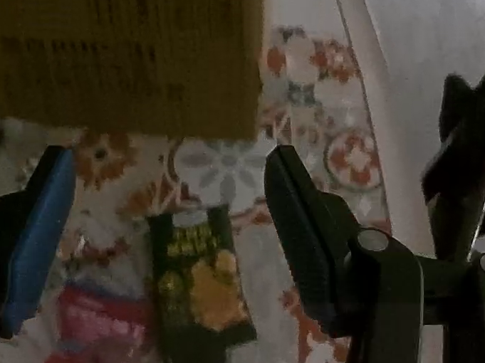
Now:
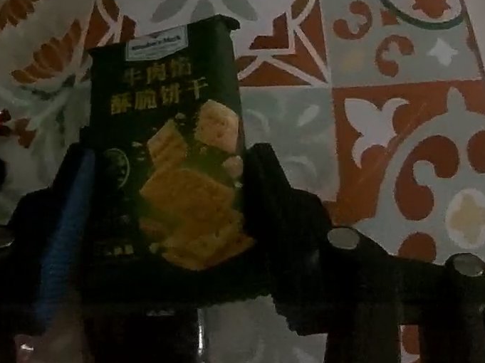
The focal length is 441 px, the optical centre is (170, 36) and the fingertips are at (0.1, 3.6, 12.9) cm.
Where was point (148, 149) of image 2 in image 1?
[191, 272]
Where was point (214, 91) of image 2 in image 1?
[223, 244]
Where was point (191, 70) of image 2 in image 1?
[211, 233]
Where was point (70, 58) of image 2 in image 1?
[151, 203]
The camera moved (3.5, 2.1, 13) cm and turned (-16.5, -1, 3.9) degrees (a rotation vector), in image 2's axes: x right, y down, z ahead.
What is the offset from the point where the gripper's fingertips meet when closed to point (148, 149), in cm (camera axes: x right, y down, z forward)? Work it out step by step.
Match in image 1: (191, 272)
Lens distortion: too large to triangulate
Estimated depth ≈ 11.4 cm
Right of the camera = (x − centre x) × depth ÷ focal length = (148 − 170) × 11.4 ÷ 441 = -0.6 cm
Down from the camera = (y − centre y) × depth ÷ focal length = (149 − 36) × 11.4 ÷ 441 = 2.9 cm
Offset = (right, down, depth) − fingertips = (-0.6, 2.9, 11.4) − (0.1, 3.6, 12.9) = (-0.7, -0.7, -1.5) cm
Between the fingers? maybe
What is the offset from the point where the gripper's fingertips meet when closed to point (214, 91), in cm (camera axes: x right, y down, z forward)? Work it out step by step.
Match in image 1: (223, 244)
Lens distortion: too large to triangulate
Estimated depth ≈ 11.9 cm
Right of the camera = (x − centre x) × depth ÷ focal length = (214 − 170) × 11.9 ÷ 441 = 1.2 cm
Down from the camera = (y − centre y) × depth ÷ focal length = (91 − 36) × 11.9 ÷ 441 = 1.5 cm
Offset = (right, down, depth) − fingertips = (1.2, 1.5, 11.9) − (0.1, 3.6, 12.9) = (1.1, -2.1, -1.0) cm
Between the fingers? no
